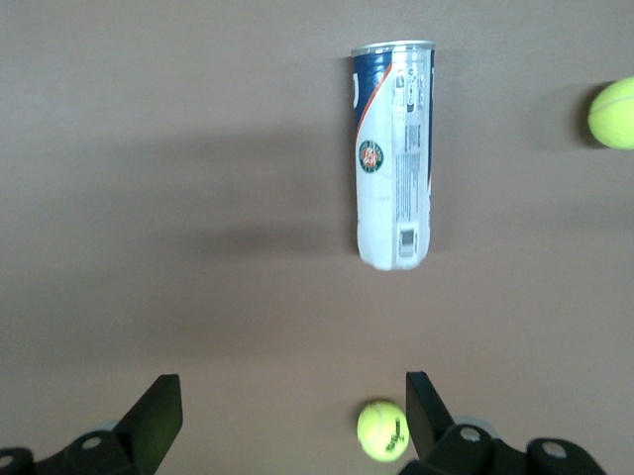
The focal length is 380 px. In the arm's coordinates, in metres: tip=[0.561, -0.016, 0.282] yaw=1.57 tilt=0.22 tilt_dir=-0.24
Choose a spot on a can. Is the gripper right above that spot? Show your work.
Can: pixel (392, 73)
Going straight down, the gripper lands at: (320, 210)
Gap right in the picture ≈ 0.065 m
Gap up in the picture ≈ 0.136 m
Picture right, in the arm's axes = (cos(yaw), sin(yaw)) = (cos(1.57), sin(1.57)) = (0.001, 1.000)
Picture up, in the arm's axes = (-sin(yaw), cos(yaw)) = (-1.000, 0.001)
Move = gap right × picture right + gap up × picture up = 0.065 × (0.001, 1.000) + 0.136 × (-1.000, 0.001) = (-0.136, 0.065) m
Target = tip + move = (0.561, -0.016) + (-0.136, 0.065) = (0.425, 0.049) m
Distance to move = √((-0.136)² + 0.065²) = 0.151 m
Lined up (within 0.02 m)? 0.151 ≥ 0.02, so no
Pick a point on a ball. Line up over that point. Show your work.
Ball: pixel (610, 116)
Going straight down, the gripper lands at: (320, 210)
Gap right in the picture ≈ 0.271 m
Gap up in the picture ≈ 0.099 m
Picture right, in the arm's axes = (cos(yaw), sin(yaw)) = (cos(1.57), sin(1.57)) = (0.001, 1.000)
Picture up, in the arm's axes = (-sin(yaw), cos(yaw)) = (-1.000, 0.001)
Move = gap right × picture right + gap up × picture up = 0.271 × (0.001, 1.000) + 0.099 × (-1.000, 0.001) = (-0.099, 0.271) m
Target = tip + move = (0.561, -0.016) + (-0.099, 0.271) = (0.462, 0.255) m
Distance to move = √((-0.099)² + 0.271²) = 0.289 m
Lined up already (within 0.02 m)? 0.289 ≥ 0.02, so no
